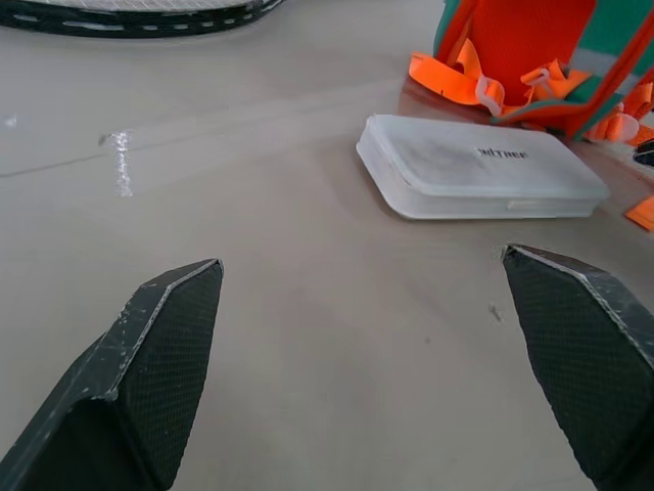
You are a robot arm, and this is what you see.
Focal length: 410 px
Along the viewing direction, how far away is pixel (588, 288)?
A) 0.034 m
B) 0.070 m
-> B
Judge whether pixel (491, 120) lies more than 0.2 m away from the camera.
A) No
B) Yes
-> B
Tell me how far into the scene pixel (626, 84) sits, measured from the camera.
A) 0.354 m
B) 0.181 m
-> A
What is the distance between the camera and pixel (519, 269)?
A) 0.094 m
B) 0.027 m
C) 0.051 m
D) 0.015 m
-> A
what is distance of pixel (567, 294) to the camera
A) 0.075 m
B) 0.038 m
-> A
